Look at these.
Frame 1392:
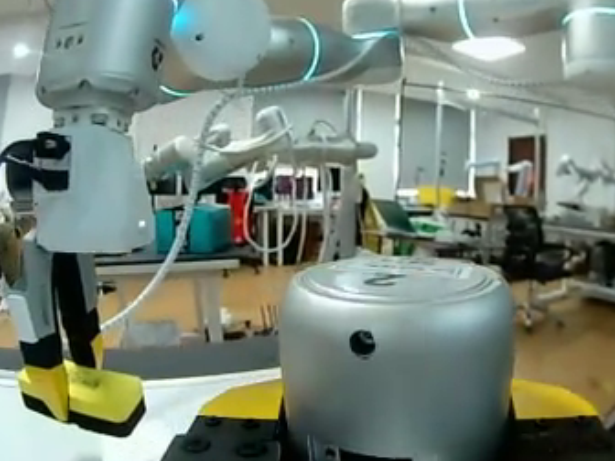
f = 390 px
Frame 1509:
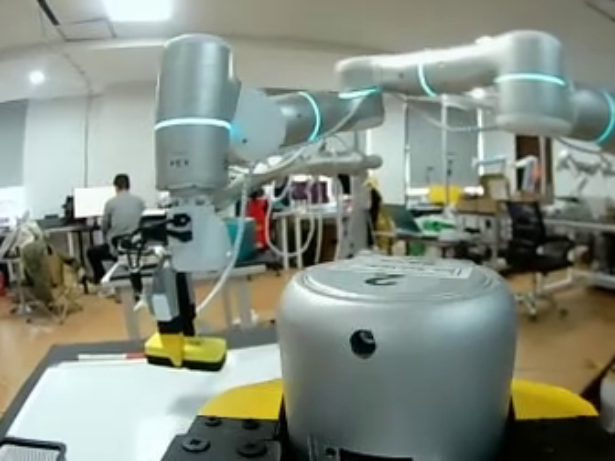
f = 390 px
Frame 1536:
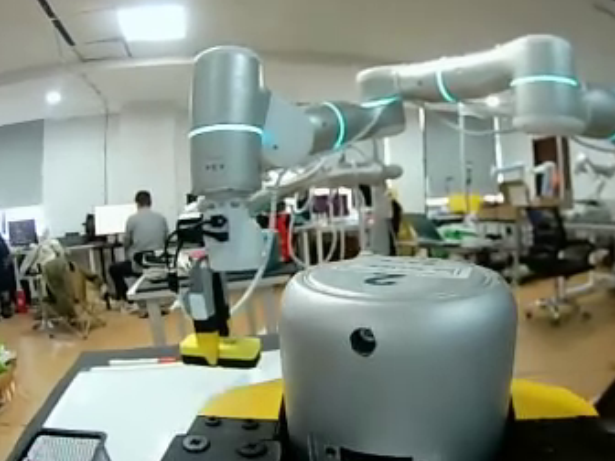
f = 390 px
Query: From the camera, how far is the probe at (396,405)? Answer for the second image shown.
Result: Approx. 6.4 cm
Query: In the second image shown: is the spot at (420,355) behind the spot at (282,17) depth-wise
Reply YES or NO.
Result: NO
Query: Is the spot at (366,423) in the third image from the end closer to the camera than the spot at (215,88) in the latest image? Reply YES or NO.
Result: YES
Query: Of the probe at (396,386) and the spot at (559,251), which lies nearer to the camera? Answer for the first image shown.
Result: The probe at (396,386)
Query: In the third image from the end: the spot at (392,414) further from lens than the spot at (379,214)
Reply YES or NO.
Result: NO
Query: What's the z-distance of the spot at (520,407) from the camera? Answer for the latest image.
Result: Approx. 7.6 cm
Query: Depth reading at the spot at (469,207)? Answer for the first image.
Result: Approx. 395.1 cm
